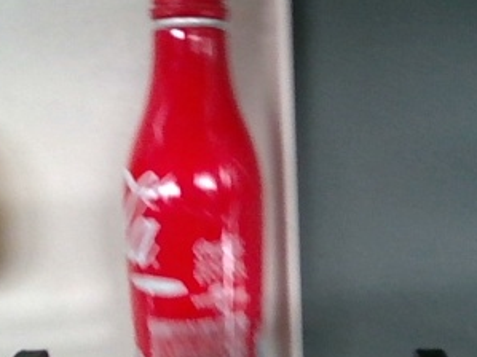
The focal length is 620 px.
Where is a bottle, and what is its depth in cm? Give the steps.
Position in the image: (190, 193)
Edges: (126, 232), (262, 225)
Apparent span = √((262 − 126)² + (232 − 225)²) = 136 px
Real span ≈ 4.9 cm
Distance = focal length × real span ÷ apparent span = 620 × 4.9 ÷ 136 = 22.3 cm
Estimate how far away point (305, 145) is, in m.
0.263
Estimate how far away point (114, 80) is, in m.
0.260
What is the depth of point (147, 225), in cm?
21.7
